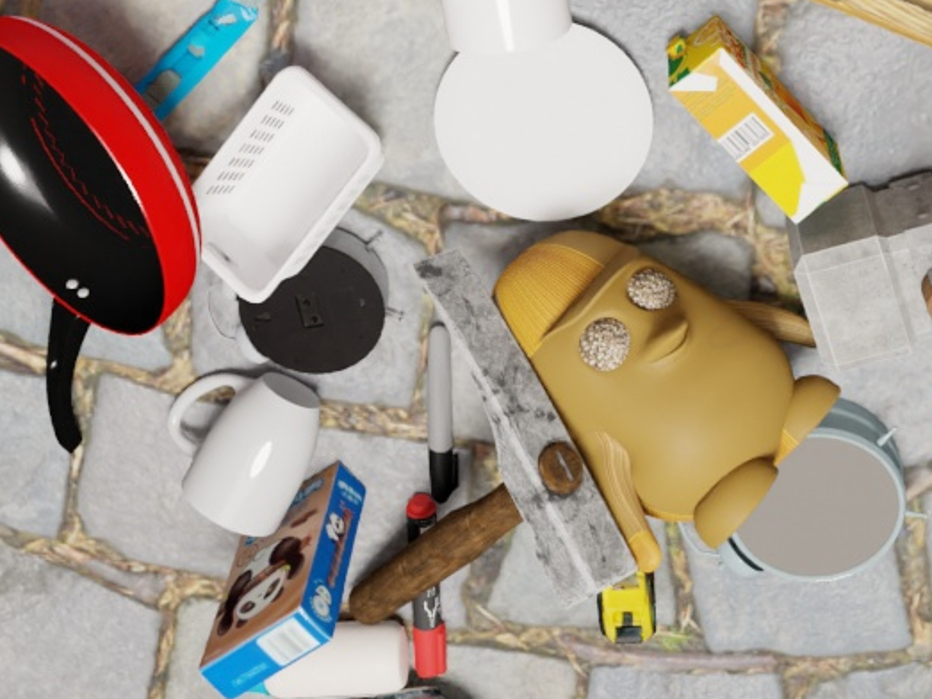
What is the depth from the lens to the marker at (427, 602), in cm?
114.9
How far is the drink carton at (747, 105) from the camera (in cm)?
97.6
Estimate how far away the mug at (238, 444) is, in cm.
108.8
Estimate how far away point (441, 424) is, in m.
1.09
